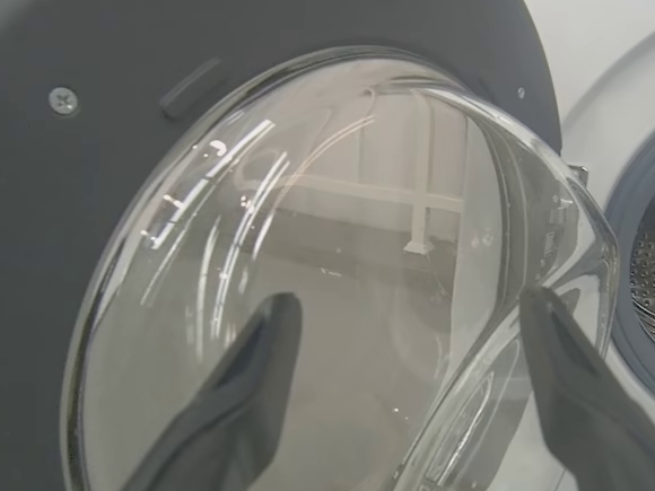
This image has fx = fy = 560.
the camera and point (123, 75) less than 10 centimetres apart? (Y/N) N.
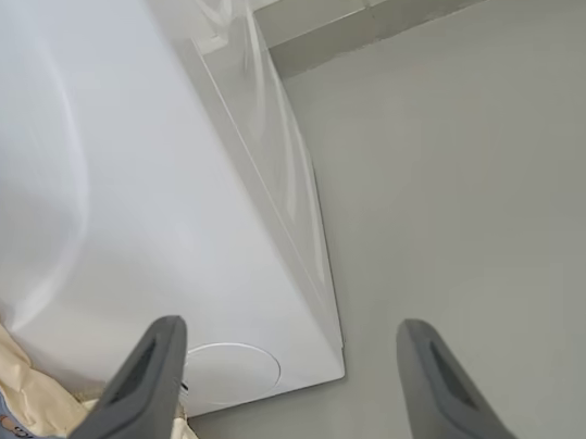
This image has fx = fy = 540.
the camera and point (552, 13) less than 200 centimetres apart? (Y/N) Y.
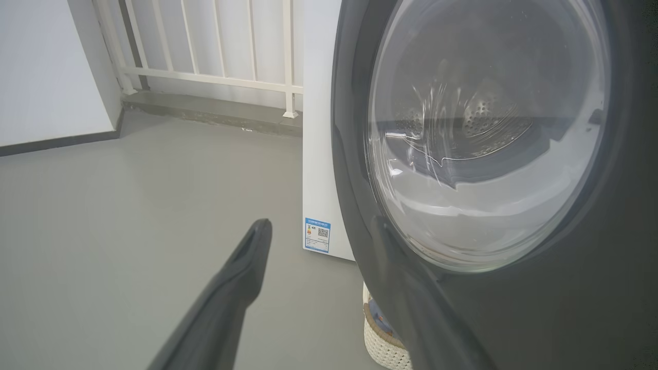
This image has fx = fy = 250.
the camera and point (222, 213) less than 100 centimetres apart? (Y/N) Y.
